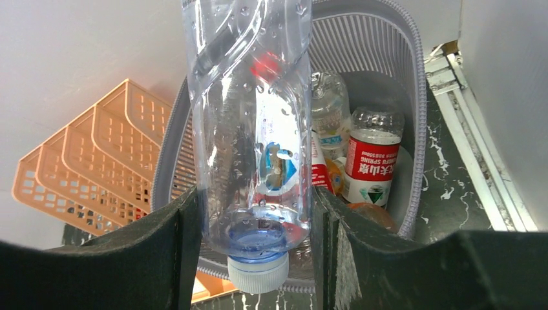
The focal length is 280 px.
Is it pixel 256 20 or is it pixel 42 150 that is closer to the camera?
pixel 256 20

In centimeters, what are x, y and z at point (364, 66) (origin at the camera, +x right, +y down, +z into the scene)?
(9.9, -10.1, 30.6)

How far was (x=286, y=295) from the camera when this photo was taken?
484mm

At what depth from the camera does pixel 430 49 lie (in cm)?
49.4

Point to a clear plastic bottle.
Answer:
[253, 123]

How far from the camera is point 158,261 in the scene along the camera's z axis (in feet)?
0.25

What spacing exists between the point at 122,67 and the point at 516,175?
62.1 centimetres

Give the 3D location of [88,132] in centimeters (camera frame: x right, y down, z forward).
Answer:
(-33.6, -4.7, 50.1)

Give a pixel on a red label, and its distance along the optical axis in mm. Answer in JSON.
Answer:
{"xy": [371, 170], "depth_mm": 355}

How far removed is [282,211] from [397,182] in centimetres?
30.7

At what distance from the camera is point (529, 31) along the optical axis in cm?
27.7

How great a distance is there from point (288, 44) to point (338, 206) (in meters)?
0.07

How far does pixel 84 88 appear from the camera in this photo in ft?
1.64

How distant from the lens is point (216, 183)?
117 millimetres

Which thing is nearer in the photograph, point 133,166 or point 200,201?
point 200,201

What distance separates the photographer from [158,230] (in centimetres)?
8.3

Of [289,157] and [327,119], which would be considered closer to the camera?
[289,157]

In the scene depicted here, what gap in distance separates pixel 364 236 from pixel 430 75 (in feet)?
1.66

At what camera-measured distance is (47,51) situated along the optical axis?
42.9 cm
